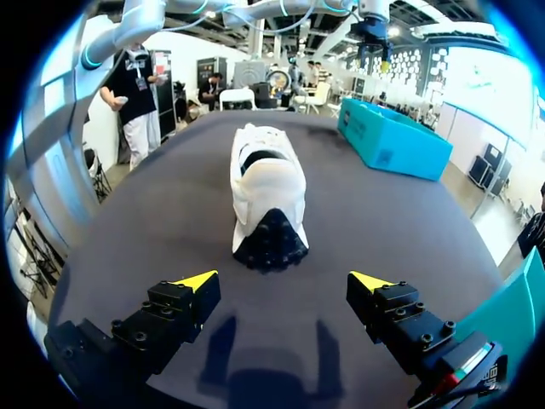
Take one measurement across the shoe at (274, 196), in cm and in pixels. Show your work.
Actual size ≈ 6.9 cm
Edges: (233, 198), (305, 196)
Size in pixels = √((305 − 233)² + (198 − 196)²) = 72 px
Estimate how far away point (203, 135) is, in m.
0.528
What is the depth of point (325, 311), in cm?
16.7
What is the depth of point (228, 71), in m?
3.380
